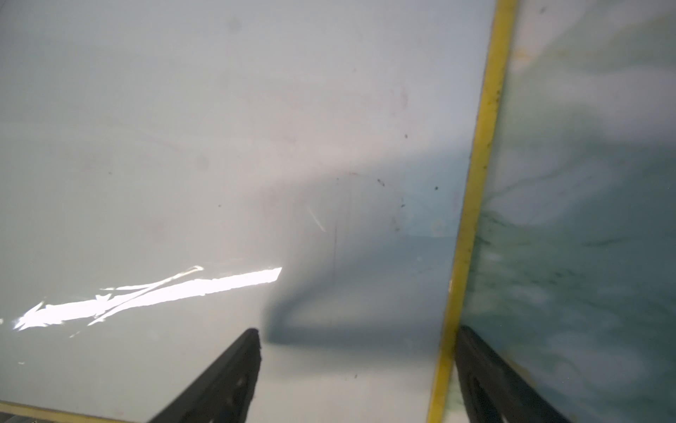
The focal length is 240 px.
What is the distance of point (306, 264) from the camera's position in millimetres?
96

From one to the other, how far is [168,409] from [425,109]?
0.112m

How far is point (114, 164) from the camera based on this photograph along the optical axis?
9.3cm

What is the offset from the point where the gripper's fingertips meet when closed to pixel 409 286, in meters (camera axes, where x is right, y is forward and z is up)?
(0.023, -0.001, 0.021)

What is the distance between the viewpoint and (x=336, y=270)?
0.096m

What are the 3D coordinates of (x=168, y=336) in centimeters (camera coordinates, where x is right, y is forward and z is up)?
(-8.1, 10.5, -5.3)

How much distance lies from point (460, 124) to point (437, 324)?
0.072 meters

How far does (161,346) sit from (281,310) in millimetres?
60

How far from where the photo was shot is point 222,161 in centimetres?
8.9

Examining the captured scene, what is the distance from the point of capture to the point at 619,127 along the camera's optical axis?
69mm

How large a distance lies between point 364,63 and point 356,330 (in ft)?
0.316

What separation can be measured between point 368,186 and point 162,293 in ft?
0.321

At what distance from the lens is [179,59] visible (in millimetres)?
85

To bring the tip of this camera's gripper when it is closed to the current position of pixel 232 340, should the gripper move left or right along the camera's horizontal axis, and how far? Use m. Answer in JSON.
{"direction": "left", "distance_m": 0.051}

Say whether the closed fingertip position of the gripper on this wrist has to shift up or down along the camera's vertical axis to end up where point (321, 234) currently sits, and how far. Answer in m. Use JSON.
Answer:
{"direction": "up", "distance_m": 0.041}

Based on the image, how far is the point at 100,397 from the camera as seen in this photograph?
11.4cm

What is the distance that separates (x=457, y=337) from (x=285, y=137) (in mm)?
94

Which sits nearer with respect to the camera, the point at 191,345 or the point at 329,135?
the point at 329,135

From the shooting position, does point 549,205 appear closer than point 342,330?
Yes

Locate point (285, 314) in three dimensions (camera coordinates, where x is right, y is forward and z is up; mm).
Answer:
(-27, 100, -42)

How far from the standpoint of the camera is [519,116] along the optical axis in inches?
3.13

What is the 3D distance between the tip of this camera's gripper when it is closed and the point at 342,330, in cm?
0.7

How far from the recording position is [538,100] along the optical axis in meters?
0.077

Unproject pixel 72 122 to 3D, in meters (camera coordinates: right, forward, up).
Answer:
(-0.107, 0.091, 0.031)
